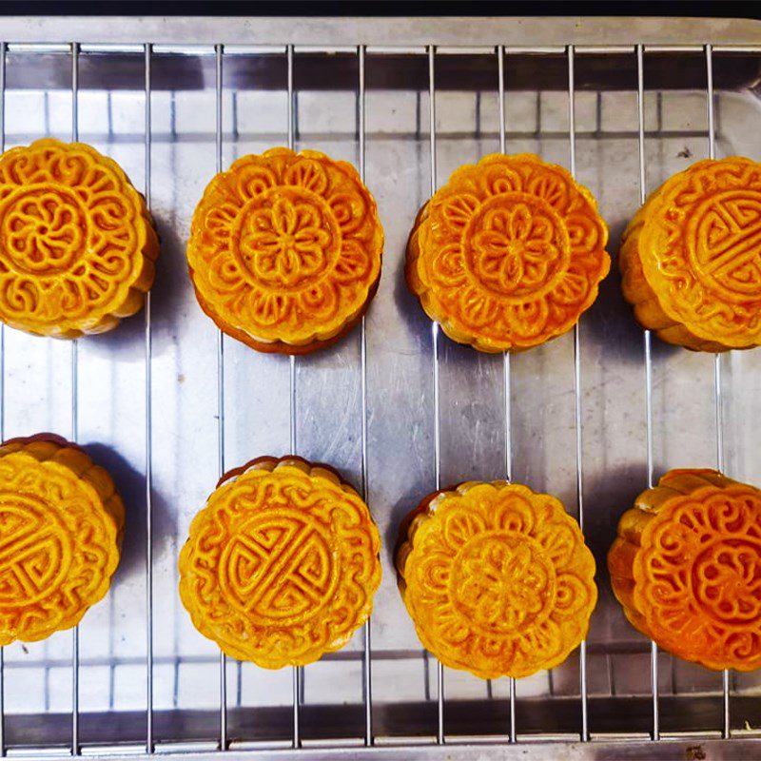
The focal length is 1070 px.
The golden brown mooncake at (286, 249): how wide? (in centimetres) 6.4 centimeters.
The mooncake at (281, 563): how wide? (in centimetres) 6.4 centimeters.
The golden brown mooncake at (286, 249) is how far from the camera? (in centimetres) 35.4 centimeters.
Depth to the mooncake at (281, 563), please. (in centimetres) 35.2 centimeters.
